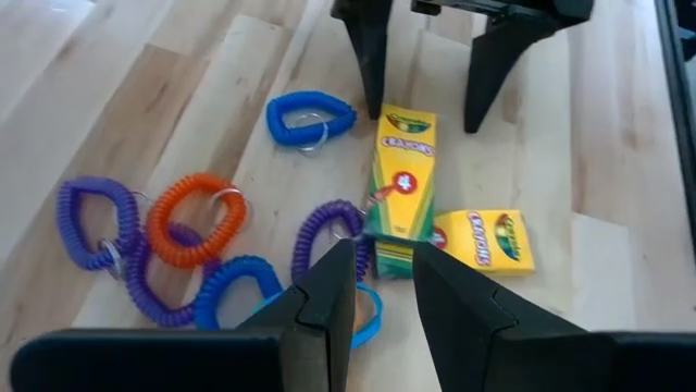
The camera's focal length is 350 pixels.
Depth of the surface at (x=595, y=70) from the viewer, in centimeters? 30 centimeters.
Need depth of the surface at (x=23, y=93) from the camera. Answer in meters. 0.21 meters.
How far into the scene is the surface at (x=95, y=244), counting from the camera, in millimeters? 184 millimeters.
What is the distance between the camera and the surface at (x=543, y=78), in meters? 0.29 meters.
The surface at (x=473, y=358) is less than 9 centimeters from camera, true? Yep.
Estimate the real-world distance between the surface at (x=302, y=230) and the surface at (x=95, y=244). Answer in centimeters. 11 centimeters.
